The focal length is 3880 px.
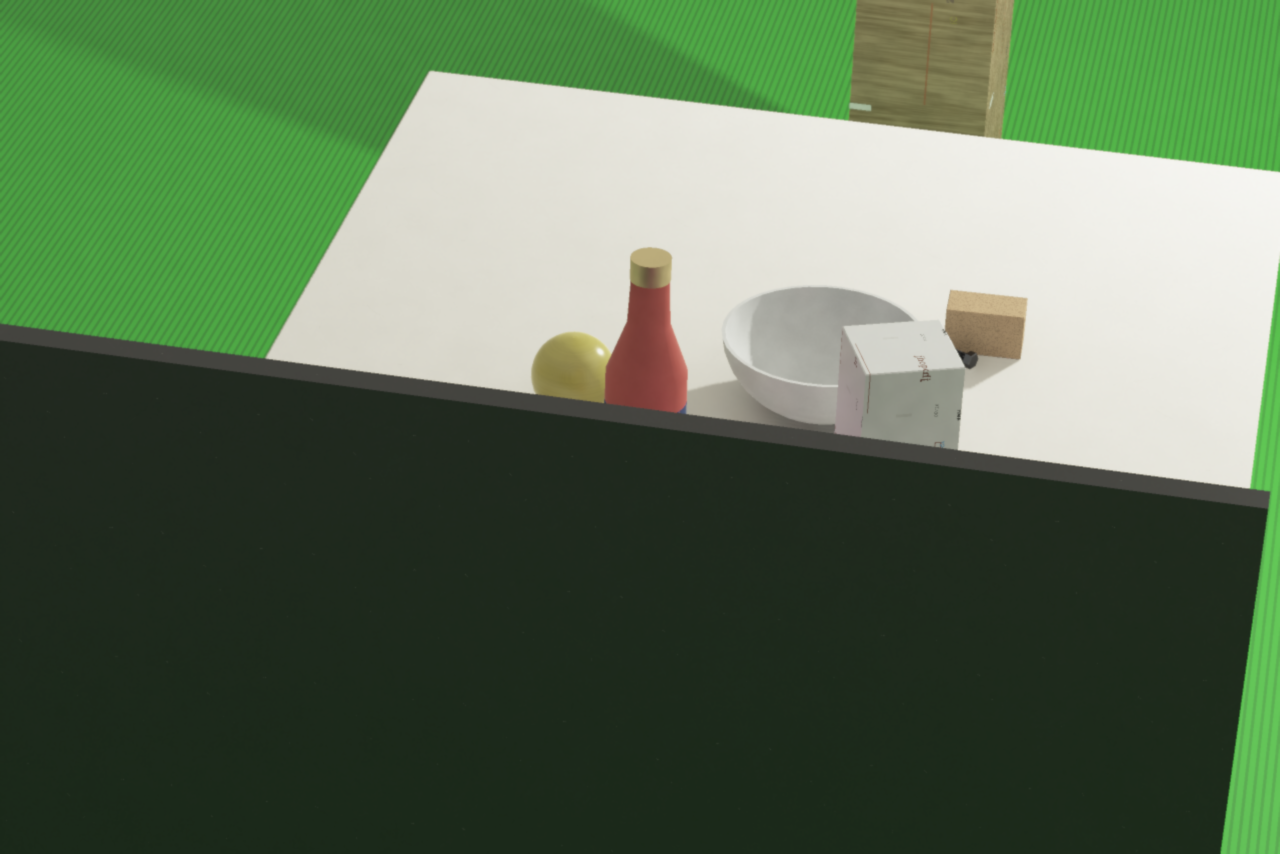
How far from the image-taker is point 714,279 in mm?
3212

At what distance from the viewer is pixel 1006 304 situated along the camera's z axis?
10.211 ft

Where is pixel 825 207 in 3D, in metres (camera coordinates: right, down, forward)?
(0.159, -0.188, 3.327)

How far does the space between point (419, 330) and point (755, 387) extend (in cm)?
30.5

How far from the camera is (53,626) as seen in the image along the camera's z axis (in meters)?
2.49

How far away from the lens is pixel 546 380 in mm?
2980

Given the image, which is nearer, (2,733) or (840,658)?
(840,658)

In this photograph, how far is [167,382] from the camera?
2.38 m

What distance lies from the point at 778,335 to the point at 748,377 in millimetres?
112

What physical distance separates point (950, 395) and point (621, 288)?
0.56 metres

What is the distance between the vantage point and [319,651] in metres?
2.46

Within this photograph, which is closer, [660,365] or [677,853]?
[677,853]

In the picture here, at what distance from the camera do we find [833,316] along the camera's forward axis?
3091 millimetres

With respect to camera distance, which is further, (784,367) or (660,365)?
(784,367)

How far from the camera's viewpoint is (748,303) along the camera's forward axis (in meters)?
3.06

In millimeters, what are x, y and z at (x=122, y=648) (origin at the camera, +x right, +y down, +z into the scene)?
(-332, 142, 2489)

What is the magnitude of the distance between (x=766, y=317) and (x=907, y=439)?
1.291 feet
